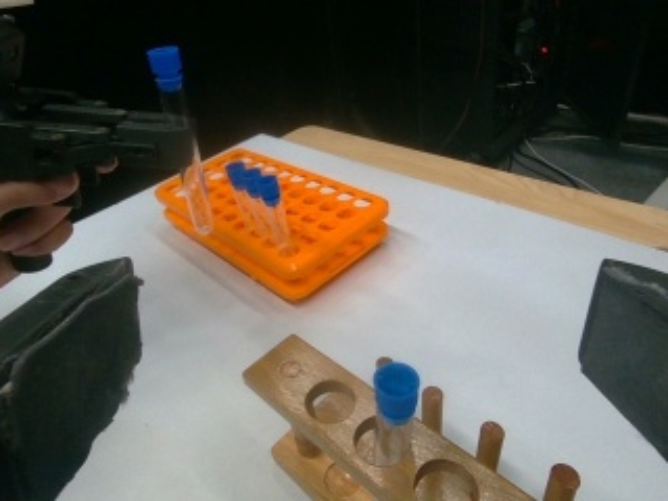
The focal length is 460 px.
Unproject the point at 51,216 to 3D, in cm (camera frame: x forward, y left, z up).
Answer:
(26.9, 17.4, 2.1)

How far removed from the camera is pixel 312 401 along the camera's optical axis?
0.690ft

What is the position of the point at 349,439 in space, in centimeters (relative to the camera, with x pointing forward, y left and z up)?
(18.8, -0.6, -7.8)

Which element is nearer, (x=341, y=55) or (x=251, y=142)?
(x=251, y=142)

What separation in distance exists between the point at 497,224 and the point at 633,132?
6.110 ft

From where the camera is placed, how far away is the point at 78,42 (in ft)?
3.26

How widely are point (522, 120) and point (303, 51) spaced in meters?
0.93

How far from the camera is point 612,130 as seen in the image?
1541 millimetres

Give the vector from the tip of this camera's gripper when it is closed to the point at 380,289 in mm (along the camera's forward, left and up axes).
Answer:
(276, -36, -26)

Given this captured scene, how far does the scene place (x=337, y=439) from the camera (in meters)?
0.19

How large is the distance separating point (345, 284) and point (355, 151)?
314mm

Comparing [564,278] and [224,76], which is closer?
[564,278]

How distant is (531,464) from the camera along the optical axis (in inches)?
10.07

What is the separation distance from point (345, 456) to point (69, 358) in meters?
0.14

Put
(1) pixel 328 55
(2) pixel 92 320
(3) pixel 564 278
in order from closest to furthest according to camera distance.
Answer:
(2) pixel 92 320
(3) pixel 564 278
(1) pixel 328 55

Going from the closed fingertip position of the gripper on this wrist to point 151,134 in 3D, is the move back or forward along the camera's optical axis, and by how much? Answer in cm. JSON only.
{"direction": "forward", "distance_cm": 13.2}

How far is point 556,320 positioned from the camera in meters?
0.34

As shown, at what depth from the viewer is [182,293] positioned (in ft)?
1.37

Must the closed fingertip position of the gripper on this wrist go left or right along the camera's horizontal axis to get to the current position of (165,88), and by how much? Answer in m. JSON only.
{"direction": "left", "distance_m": 0.094}

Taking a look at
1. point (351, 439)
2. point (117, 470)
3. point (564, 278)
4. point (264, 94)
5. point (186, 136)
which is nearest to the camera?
point (351, 439)

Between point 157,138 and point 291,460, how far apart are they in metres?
0.20

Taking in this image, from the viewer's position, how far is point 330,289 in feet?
1.30

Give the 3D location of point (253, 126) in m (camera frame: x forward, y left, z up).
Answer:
(1.519, 0.272, 0.419)

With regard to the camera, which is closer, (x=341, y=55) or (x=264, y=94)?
(x=264, y=94)

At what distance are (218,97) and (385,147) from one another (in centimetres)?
88.4

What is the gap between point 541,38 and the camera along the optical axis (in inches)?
75.57

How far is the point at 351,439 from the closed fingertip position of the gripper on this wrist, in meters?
0.10
